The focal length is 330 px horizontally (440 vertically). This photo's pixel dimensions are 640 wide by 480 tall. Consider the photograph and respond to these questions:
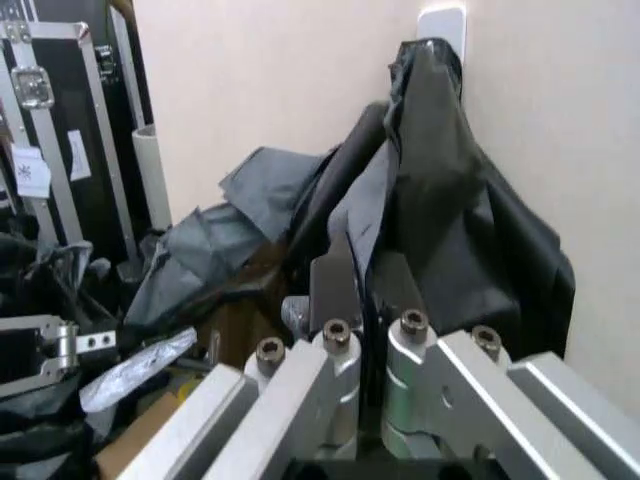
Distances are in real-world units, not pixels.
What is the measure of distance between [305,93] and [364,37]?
0.106m

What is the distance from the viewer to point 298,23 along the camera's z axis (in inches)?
17.53

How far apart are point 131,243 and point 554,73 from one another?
1201 millimetres

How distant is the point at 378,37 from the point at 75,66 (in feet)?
3.152

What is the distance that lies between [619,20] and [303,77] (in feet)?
1.099

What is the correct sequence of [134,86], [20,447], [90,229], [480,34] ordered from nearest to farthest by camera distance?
1. [480,34]
2. [20,447]
3. [90,229]
4. [134,86]

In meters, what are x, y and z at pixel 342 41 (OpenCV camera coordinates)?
(0.032, -0.192, 0.416)

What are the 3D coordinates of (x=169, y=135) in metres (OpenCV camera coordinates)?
(-0.312, -0.168, 0.684)

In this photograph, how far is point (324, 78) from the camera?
0.444m

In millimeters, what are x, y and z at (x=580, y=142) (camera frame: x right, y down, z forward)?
(249, -71, 306)

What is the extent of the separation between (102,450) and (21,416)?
175 millimetres

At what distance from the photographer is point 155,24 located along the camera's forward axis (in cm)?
61.4

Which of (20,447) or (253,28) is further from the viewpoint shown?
(20,447)

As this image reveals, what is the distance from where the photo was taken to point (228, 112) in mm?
566

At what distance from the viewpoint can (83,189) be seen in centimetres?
99.4

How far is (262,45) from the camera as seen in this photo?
19.25 inches

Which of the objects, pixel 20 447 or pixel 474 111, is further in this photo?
pixel 20 447

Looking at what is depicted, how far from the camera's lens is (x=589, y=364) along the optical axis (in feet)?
1.141

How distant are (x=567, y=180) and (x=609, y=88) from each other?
6.6 centimetres

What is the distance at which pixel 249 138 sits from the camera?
1.819 ft

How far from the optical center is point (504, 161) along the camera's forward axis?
346mm

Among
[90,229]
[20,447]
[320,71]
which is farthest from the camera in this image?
[90,229]

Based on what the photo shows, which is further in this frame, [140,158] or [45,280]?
[140,158]
